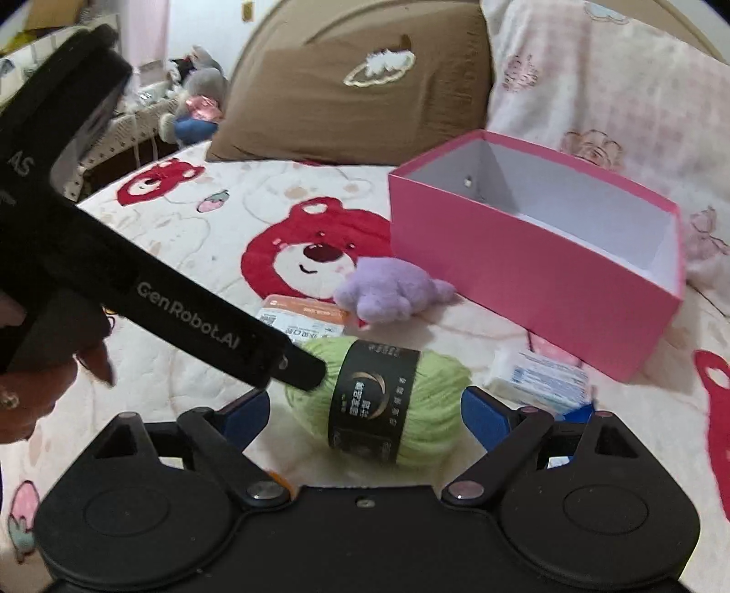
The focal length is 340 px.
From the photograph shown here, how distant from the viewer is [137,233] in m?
0.489

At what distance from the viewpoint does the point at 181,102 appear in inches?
39.22

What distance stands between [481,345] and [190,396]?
0.256 metres

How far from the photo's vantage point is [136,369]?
0.272m

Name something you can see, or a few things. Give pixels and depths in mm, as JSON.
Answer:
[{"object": "yarn", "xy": [388, 397], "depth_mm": 184}, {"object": "bedside shelf", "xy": [137, 114], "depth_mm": 947}, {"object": "pink pillow", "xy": [593, 91], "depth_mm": 327}, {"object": "brown pillow", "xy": [356, 87], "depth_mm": 537}]

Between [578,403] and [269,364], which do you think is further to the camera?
[578,403]

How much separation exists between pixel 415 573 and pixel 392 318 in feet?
0.800

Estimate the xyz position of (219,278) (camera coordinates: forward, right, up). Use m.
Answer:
(0.374, -0.172, 0.043)

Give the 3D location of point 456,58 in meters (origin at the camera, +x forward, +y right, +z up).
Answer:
(0.439, 0.156, 0.436)

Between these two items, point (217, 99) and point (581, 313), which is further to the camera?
point (217, 99)

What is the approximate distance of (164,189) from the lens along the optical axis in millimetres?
616

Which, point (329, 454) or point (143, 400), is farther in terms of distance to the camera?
point (143, 400)

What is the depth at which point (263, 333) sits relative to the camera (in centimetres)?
12.9

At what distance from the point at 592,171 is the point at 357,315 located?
0.337 m

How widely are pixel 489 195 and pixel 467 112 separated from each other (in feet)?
0.539

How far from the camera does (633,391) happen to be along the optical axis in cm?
22.8

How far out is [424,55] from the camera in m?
0.458

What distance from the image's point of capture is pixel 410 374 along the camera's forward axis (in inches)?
7.55
